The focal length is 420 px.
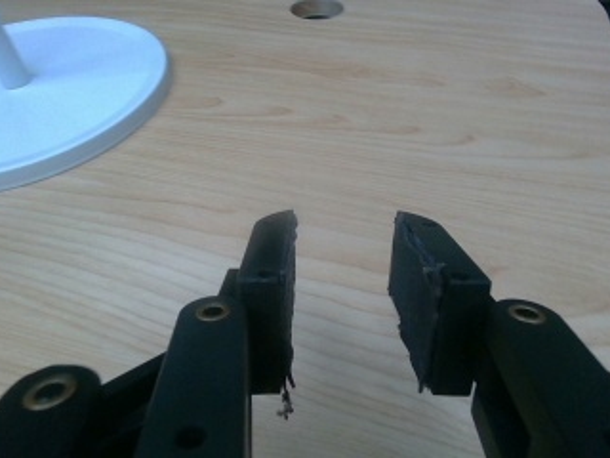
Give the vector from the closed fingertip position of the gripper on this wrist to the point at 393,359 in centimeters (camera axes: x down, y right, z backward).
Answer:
(4.4, 2.7, -5.2)

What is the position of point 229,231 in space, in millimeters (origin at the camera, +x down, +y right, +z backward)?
(2, -38, -209)

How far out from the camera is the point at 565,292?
0.183 meters

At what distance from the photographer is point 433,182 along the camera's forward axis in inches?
9.01

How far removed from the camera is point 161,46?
31.7cm

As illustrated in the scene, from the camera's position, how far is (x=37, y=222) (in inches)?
8.52

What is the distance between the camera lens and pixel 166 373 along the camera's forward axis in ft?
0.191

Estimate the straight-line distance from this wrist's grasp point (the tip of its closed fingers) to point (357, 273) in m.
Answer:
0.081

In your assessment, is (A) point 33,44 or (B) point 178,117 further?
(A) point 33,44

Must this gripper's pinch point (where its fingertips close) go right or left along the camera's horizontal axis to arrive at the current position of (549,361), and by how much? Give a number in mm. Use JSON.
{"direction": "right", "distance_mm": 28}

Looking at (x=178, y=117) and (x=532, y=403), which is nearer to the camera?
(x=532, y=403)

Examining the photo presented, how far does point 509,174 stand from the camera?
232mm

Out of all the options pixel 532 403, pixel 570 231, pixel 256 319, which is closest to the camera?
pixel 532 403

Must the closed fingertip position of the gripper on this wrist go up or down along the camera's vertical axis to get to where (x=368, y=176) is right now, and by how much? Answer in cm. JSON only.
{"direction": "up", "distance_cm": 3.8}

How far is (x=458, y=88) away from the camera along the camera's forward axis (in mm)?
288

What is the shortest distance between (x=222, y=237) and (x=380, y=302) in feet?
0.273

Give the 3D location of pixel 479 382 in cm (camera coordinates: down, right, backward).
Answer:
(2.8, 3.2, -7.6)

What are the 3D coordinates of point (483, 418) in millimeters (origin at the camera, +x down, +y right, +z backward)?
(33, 31, -71)

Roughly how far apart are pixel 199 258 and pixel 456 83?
0.218 metres

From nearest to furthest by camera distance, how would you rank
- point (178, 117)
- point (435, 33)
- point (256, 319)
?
point (256, 319) → point (178, 117) → point (435, 33)

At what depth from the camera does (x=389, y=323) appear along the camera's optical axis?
0.573 feet

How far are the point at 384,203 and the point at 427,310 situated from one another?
14.5cm

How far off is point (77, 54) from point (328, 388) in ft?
1.016

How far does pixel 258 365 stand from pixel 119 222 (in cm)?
16.4

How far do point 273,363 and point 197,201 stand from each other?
0.158 m

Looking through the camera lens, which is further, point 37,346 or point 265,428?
point 37,346

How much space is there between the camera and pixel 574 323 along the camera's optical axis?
0.173 m
